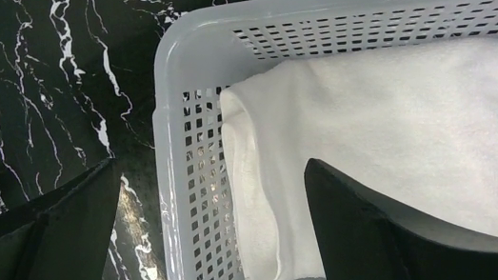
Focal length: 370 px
I need to move sideways to line up with the cream-white towel at <384, 125>, and the move is thirteen centimetres right.
The fingertips would come level with the cream-white towel at <384, 125> after a forward move of nine centimetres.
